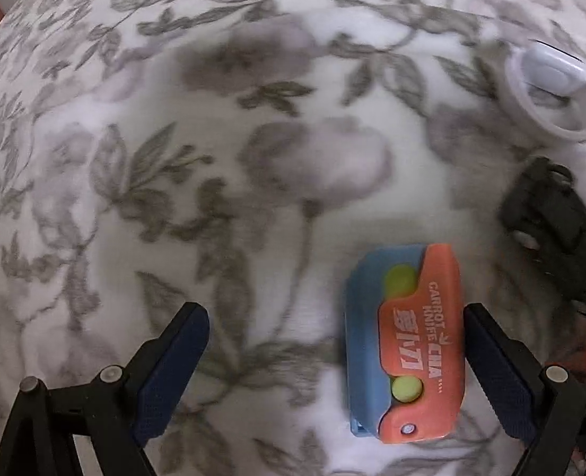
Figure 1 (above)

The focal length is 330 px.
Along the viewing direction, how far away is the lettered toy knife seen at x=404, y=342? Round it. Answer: Approx. 9 centimetres
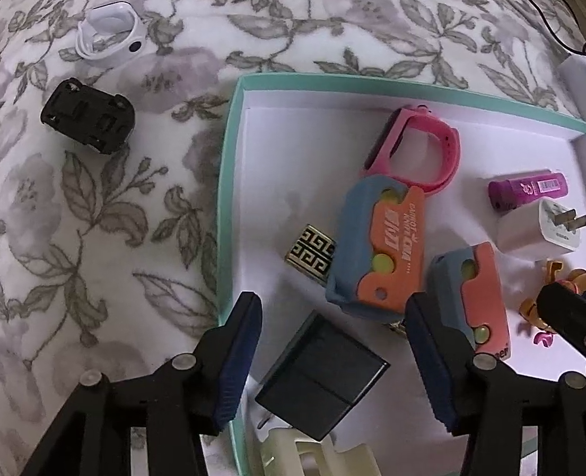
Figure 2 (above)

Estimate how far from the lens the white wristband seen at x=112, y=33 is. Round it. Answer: Approx. 19 centimetres
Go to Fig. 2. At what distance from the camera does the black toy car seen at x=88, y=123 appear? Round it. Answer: Approx. 16 centimetres
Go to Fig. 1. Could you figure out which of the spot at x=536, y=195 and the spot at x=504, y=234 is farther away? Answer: The spot at x=504, y=234
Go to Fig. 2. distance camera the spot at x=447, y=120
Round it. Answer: Approx. 19 centimetres
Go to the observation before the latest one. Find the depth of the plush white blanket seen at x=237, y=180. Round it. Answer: Approx. 14 centimetres
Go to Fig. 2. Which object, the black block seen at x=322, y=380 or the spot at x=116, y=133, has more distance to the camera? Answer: The spot at x=116, y=133
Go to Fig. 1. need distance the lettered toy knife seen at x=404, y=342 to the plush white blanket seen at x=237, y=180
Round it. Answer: Approx. 10 centimetres
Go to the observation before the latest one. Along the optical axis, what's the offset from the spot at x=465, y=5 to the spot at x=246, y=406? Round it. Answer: Approx. -2 centimetres
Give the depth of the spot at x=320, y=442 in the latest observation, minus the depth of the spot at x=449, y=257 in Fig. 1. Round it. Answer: 4 centimetres
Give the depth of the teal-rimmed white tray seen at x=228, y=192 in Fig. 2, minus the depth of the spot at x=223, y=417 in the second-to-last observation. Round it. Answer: 3 centimetres
